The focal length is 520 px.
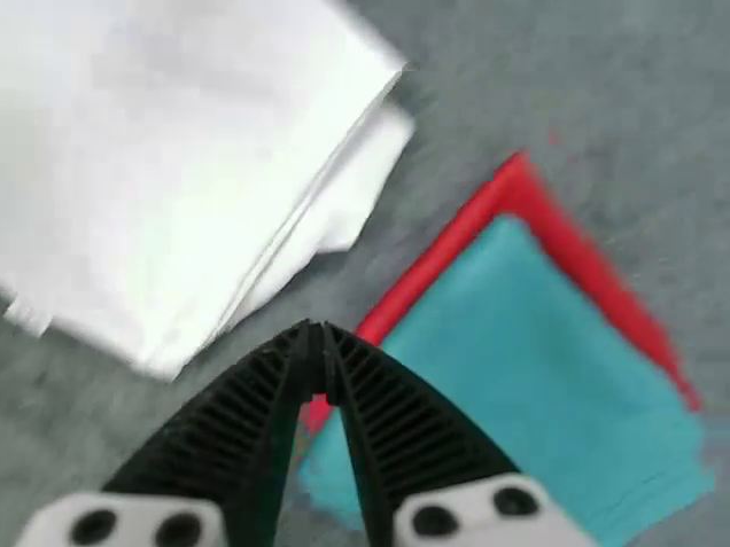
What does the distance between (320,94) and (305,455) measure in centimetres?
14.9

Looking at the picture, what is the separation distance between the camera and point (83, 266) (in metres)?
0.204

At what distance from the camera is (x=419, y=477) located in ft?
0.276

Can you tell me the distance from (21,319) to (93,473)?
0.074 meters

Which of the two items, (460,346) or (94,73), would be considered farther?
(460,346)

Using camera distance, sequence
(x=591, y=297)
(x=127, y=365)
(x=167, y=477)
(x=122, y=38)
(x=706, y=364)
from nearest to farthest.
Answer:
(x=167, y=477) < (x=122, y=38) < (x=127, y=365) < (x=591, y=297) < (x=706, y=364)

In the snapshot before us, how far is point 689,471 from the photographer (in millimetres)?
249

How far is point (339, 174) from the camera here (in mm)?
220

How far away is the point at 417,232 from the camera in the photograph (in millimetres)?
237

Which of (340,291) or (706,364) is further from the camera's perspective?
(706,364)

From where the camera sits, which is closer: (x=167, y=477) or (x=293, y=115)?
(x=167, y=477)

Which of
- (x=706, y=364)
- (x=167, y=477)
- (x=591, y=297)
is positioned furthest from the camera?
(x=706, y=364)

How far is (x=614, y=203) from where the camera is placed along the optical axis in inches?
10.30

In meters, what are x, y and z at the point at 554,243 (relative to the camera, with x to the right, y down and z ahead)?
(0.088, -0.014, 0.242)

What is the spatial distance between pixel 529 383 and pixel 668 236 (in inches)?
4.52

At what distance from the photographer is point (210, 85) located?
200mm

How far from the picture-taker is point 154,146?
7.86 inches

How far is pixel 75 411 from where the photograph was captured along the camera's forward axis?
21.7cm

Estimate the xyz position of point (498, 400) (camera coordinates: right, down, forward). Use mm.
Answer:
(61, 58, 238)

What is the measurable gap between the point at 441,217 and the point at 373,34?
83 millimetres

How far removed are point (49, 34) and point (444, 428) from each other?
0.625ft

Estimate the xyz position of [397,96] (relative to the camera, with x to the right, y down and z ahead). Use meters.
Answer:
(0.014, -0.075, 0.220)

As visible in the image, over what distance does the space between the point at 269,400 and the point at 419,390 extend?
0.030 meters
